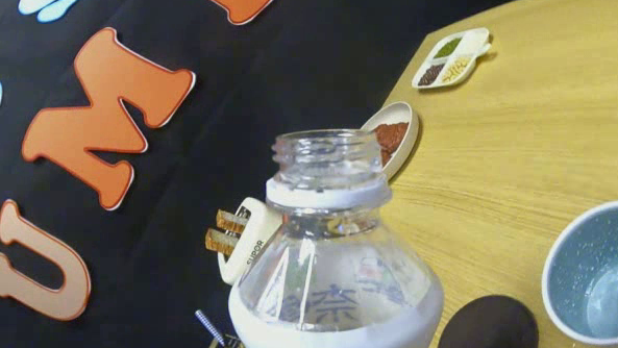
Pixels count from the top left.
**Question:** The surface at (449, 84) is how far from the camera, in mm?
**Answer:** About 454 millimeters from the camera.

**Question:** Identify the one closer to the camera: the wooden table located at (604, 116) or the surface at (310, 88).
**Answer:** The wooden table located at (604, 116).

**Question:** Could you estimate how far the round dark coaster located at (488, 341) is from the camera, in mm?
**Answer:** It's roughly 193 millimeters from the lens.

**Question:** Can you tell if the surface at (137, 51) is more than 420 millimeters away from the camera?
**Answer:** yes

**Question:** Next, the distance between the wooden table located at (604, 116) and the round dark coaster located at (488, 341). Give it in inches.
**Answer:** Just about 9.5 inches.

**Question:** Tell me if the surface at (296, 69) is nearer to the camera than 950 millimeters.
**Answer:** yes

